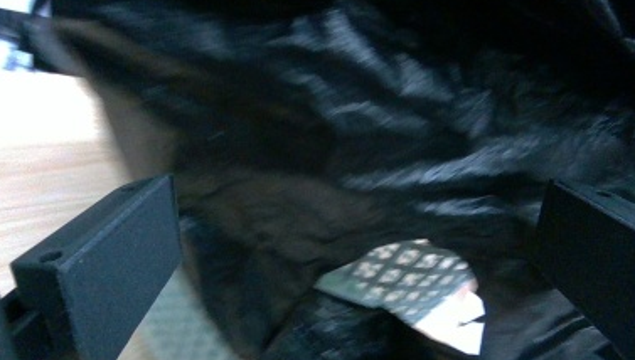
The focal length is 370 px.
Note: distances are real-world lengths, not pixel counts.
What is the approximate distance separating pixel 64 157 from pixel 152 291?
1.201 feet

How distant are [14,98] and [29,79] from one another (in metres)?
0.060

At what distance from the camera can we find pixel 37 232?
11.19 inches

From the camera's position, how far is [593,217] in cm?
7.4

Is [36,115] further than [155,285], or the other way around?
[36,115]

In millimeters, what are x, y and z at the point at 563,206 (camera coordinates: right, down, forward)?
(56, 6, 82)

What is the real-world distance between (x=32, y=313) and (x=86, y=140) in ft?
1.374

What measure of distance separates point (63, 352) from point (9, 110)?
45.9 centimetres

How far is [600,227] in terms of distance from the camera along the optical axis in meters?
0.073

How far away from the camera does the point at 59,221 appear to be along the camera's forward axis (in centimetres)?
30.3

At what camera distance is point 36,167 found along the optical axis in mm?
343

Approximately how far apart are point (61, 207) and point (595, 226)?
0.368m

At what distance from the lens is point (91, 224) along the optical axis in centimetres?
6.5

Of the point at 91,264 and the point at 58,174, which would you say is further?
the point at 58,174

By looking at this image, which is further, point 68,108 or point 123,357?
point 68,108

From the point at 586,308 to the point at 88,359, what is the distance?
97 mm

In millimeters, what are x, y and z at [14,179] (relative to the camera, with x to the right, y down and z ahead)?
(-265, -1, 320)

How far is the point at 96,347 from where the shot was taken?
0.062 metres

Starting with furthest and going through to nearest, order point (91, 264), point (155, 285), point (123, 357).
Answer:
point (123, 357) > point (155, 285) > point (91, 264)

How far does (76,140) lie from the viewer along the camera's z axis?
40.1cm

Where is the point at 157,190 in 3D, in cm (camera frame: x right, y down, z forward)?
(-3.5, 0.2, 8.0)

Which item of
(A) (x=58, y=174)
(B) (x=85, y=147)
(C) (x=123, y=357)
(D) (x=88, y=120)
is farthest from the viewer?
(D) (x=88, y=120)

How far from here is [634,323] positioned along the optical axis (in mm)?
67
